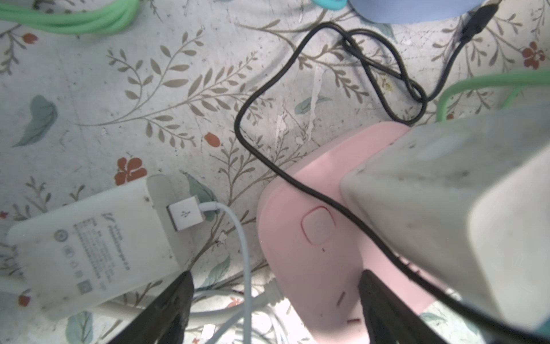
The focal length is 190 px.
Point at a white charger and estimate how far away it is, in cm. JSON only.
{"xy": [92, 250], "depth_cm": 8.4}
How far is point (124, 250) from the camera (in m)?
0.086
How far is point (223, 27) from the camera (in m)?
0.110
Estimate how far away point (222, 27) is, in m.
0.110
